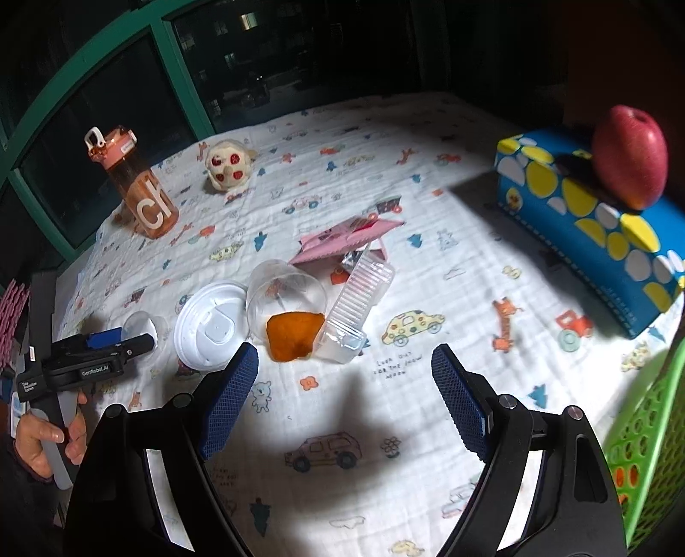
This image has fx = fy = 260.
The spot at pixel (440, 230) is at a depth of 0.257 m.
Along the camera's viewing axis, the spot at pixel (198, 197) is 0.435 m out.
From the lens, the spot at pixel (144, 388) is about 0.205 m away.
